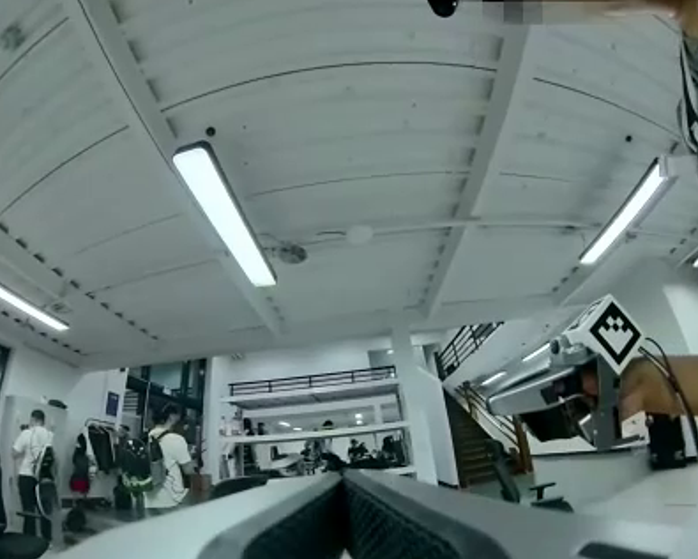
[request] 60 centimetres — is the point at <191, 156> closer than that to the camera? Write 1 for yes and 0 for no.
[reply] 0
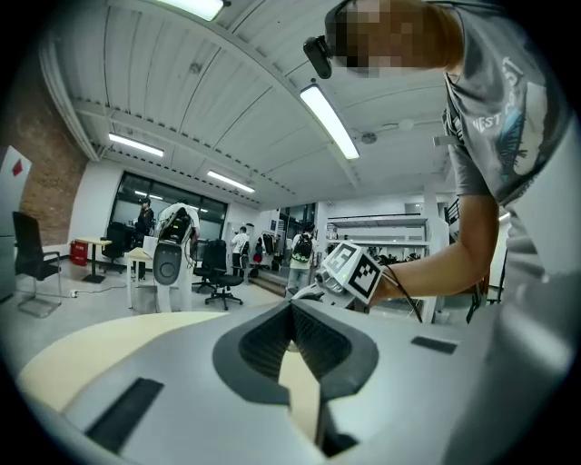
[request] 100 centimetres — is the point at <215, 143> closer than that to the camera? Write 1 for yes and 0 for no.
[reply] 0
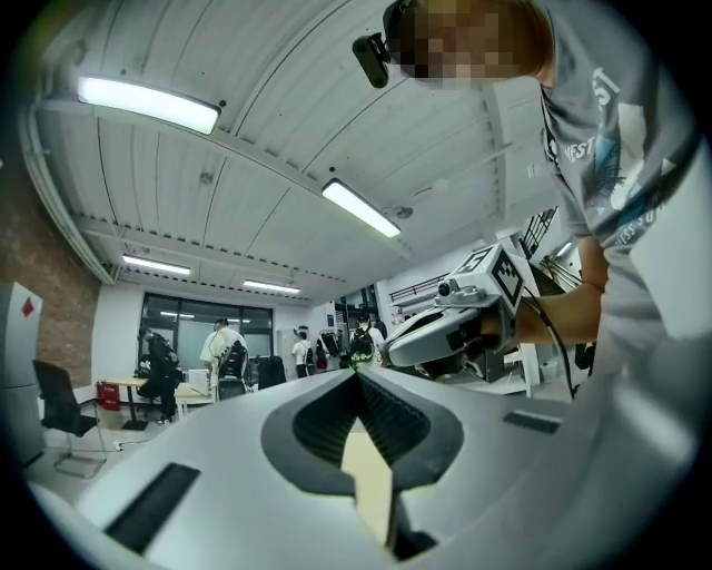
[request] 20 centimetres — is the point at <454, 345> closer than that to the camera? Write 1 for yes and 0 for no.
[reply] 1
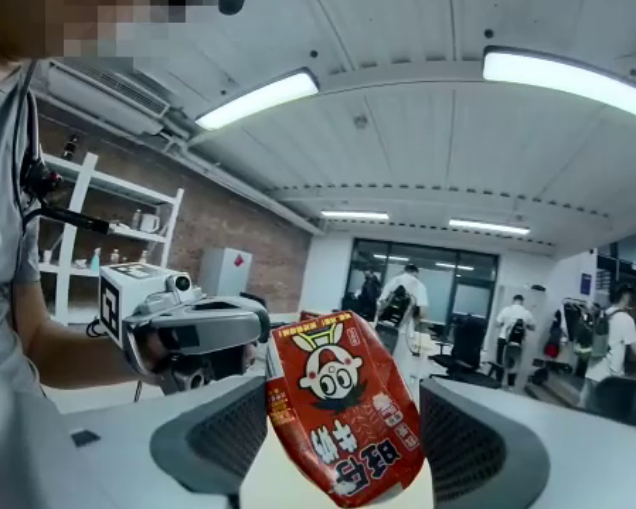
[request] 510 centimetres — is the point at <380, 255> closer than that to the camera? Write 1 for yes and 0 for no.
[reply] 1
